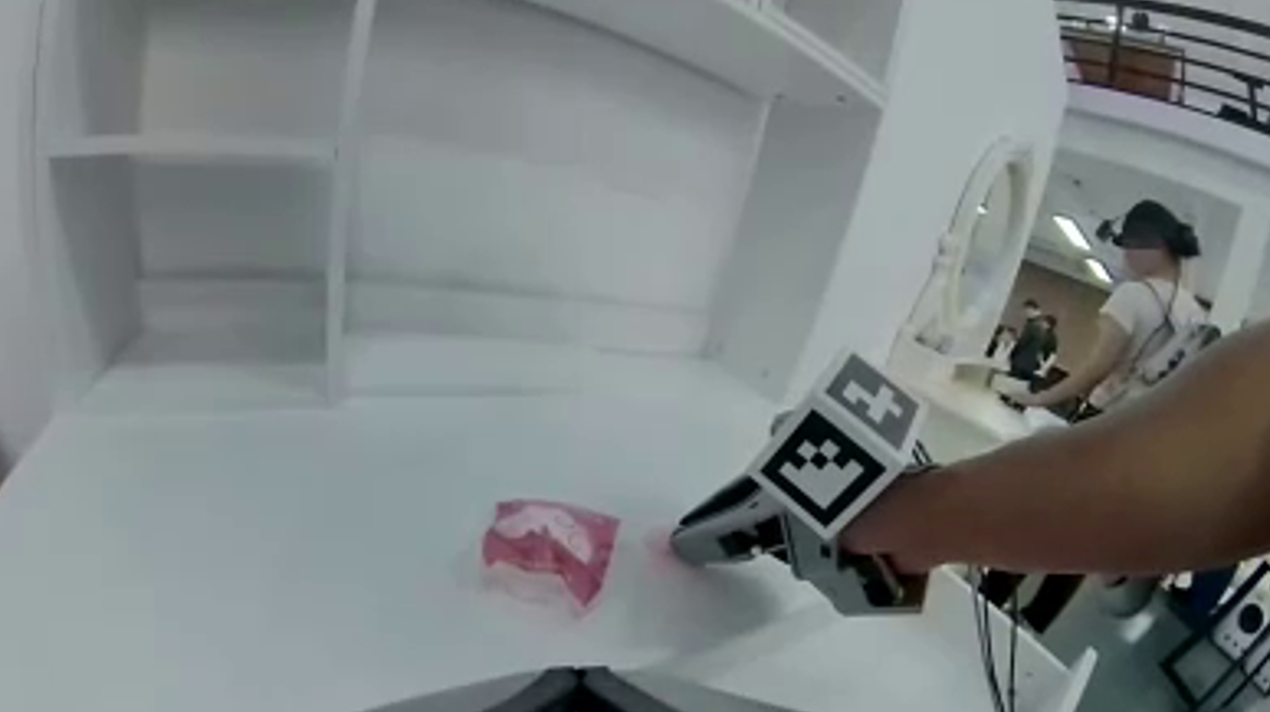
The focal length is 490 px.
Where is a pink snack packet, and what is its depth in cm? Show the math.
Location: (552, 546)
Edge pixels: (487, 527), (608, 567)
Apparent size = sqrt((608 - 487)**2 + (567 - 527)**2) = 127 px
Actual size ~ 8.8 cm
Depth = focal length * actual size / apparent size = 490 * 8.8 / 127 = 34.0 cm
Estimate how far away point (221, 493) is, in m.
0.339
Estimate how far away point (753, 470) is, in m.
0.284
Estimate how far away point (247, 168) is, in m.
0.527
